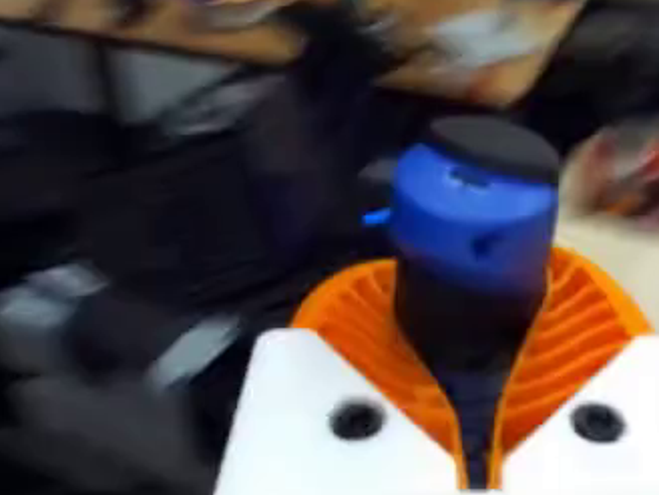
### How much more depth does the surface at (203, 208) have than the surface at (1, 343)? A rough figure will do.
roughly 41 centimetres

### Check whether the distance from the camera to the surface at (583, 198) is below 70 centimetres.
no

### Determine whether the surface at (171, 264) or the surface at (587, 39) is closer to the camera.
the surface at (171, 264)

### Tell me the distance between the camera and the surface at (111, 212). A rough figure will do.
roughly 98 centimetres

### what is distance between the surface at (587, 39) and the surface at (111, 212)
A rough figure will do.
roughly 172 centimetres

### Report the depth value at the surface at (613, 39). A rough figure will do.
roughly 222 centimetres

